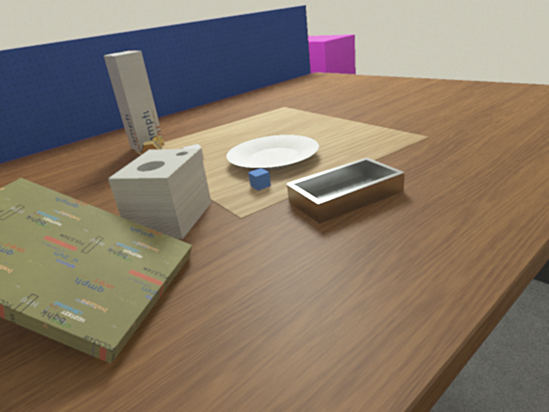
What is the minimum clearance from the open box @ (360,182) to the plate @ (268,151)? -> 75 mm
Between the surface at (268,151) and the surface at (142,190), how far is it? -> 279 mm
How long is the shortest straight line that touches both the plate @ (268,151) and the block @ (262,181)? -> 15 mm
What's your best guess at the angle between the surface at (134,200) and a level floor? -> 90°
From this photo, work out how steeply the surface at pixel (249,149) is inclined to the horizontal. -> 23°
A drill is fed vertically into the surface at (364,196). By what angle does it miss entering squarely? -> 90°
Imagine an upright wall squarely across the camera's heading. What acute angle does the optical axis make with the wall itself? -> 63°
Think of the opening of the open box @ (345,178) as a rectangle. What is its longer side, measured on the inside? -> 114 mm
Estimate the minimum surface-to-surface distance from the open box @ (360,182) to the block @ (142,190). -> 104 mm
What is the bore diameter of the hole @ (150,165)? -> 32 mm
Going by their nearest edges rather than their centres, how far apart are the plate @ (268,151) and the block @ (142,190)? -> 85 mm
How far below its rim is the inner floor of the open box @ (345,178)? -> 21 mm
